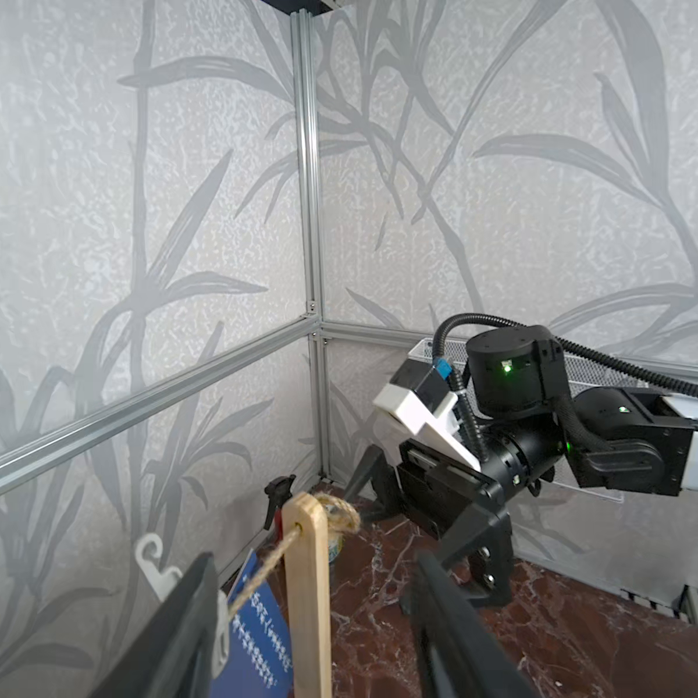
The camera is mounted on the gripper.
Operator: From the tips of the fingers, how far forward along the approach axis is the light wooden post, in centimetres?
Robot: 11.0 cm along the approach axis.
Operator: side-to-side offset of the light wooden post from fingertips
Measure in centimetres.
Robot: 0.7 cm to the left or so.
